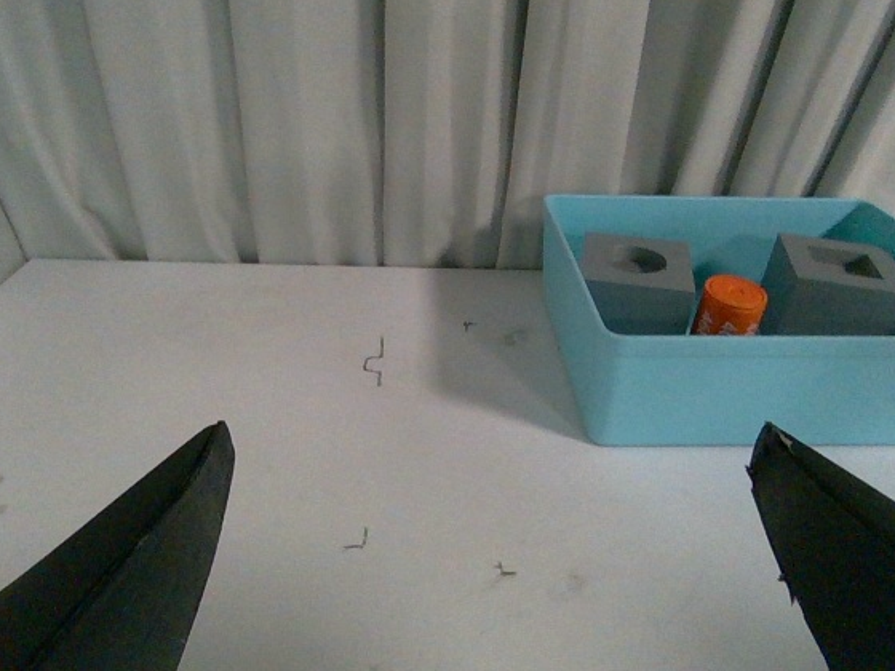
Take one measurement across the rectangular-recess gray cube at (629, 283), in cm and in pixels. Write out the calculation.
Physical size: about 8.3 cm
Opposite edges: (587, 283), (694, 283)
Apparent size = 694 - 587 = 107 px
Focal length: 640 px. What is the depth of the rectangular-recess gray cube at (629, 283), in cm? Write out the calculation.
Depth = focal length * physical size / apparent size = 640 * 8.3 / 107 = 49.6 cm
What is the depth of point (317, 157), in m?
0.606
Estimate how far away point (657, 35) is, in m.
0.547
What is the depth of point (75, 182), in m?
0.637
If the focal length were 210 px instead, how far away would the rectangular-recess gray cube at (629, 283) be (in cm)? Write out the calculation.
Depth = focal length * physical size / apparent size = 210 * 8.3 / 107 = 16.3 cm
